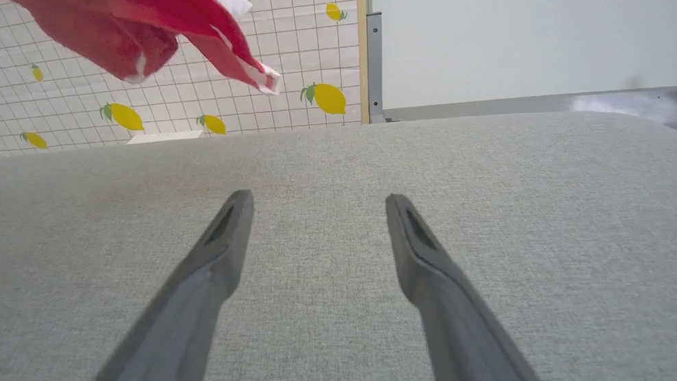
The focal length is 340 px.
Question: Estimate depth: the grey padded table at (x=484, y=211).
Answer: Looks like 0.254 m.

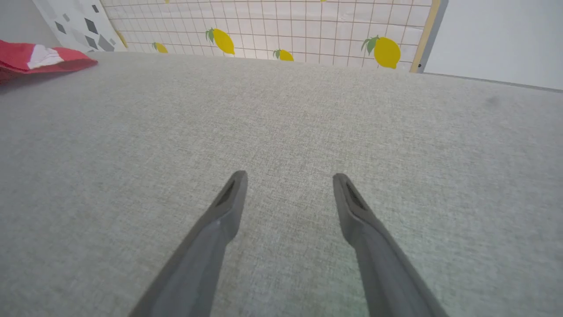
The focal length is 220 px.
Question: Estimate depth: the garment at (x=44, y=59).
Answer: Looks like 0.273 m.

